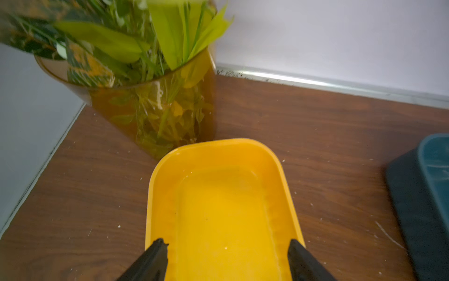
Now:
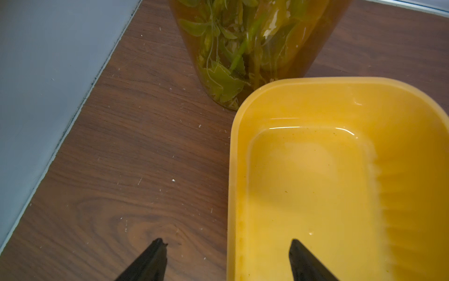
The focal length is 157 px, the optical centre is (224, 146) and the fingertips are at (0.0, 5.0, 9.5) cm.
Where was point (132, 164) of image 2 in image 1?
[83, 219]
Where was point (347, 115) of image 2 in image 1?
[237, 159]
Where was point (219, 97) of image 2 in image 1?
[155, 155]
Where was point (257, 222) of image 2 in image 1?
[185, 247]
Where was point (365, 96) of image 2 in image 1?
[240, 147]
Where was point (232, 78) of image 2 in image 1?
[156, 145]
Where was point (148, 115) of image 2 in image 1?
[98, 176]
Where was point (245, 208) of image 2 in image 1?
[175, 238]
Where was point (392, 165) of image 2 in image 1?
[268, 187]
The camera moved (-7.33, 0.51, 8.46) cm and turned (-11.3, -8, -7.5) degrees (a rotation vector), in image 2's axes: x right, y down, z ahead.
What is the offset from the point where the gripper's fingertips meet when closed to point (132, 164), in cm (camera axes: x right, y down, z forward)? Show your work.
In image 1: (83, 219)
Lens distortion: small
With the camera's turn undone = (83, 219) rotated by (11.3, 8, 7.5) degrees = (119, 164)
Parallax in x = 119 - 132 = -13 px
Pixels from centre = 119 - 224 = -105 px
Depth = (focal length * move right - pixels from centre * move ahead) / parallax = (157 * (-7.33) - (-105) * 8.46) / (-13) = (-1150.81 - (-888.3)) / (-13) = -262.51 / (-13) = 20.2 cm
Right of the camera = (x - centre x) * depth / focal length = (132 - 224) * 20.2 / 157 = -11.8 cm
Down from the camera = (y - centre y) * depth / focal length = (164 - 146) * 20.2 / 157 = 2.3 cm
Offset = (right, down, depth) - fingertips = (-11.8, 2.3, 20.2) - (0.0, 5.0, 9.5) = (-11.8, -2.7, 10.7) cm
Between the fingers? no
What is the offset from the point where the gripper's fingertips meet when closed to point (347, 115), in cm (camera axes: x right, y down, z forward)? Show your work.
In image 1: (237, 159)
Lens distortion: small
With the camera's turn undone = (237, 159) rotated by (11.3, 8, 7.5) degrees = (260, 131)
Parallax in x = 260 - 347 = -87 px
Pixels from centre = 260 - 224 = 36 px
Depth = (focal length * move right - pixels from centre * move ahead) / parallax = (157 * (-7.33) - 36 * 8.46) / (-87) = (-1150.81 - 304.56) / (-87) = -1455.37 / (-87) = 16.7 cm
Right of the camera ~ 13.1 cm
Down from the camera ~ -3.1 cm
Offset = (right, down, depth) - fingertips = (13.1, -3.1, 16.7) - (0.0, 5.0, 9.5) = (13.1, -8.1, 7.2) cm
Between the fingers? no
